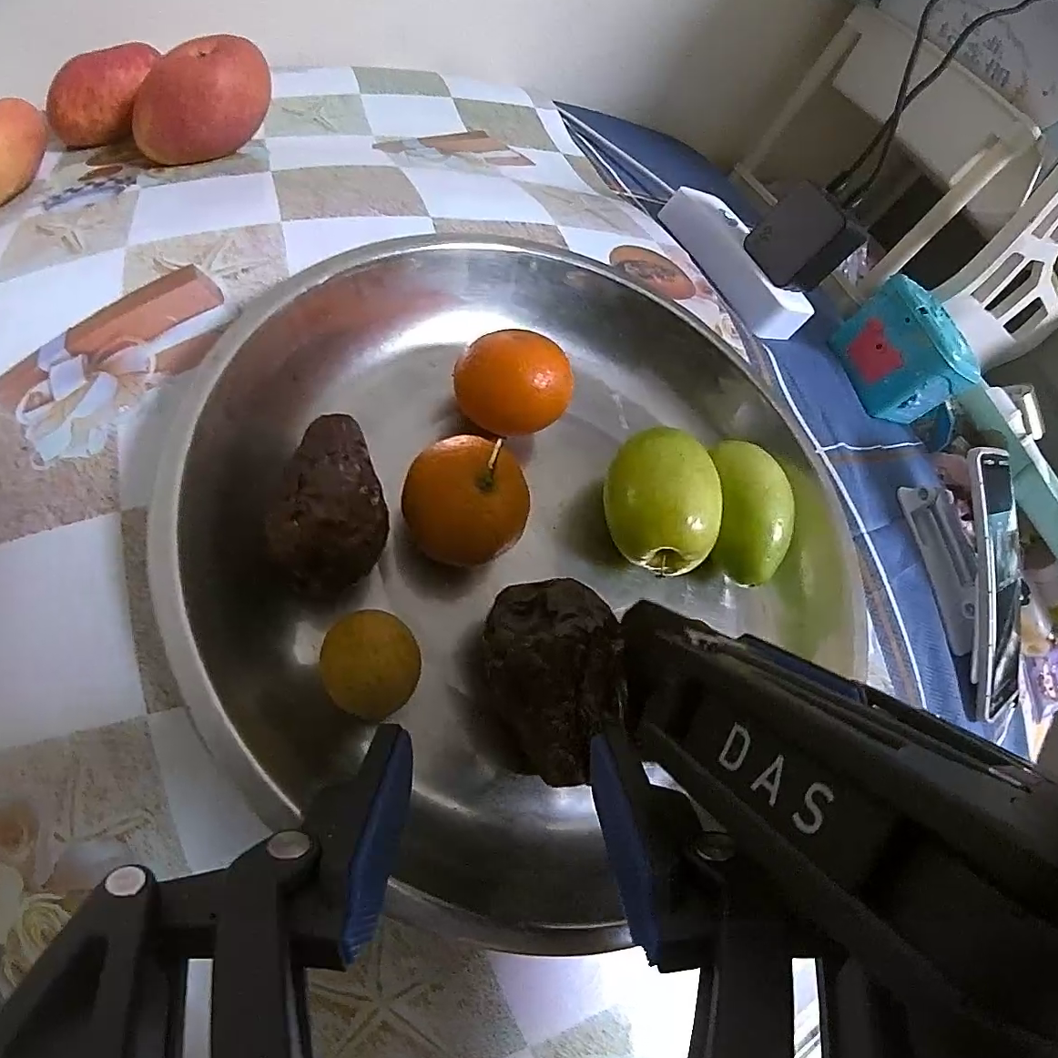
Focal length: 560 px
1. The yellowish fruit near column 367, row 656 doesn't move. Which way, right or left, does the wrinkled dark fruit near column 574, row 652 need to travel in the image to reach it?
Left.
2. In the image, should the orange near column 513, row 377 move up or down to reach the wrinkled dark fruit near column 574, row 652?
Down.
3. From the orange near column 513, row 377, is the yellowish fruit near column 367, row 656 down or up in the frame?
Down.
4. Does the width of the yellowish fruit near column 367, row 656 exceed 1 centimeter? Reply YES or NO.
YES.
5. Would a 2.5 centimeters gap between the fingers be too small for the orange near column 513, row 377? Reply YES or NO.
YES.
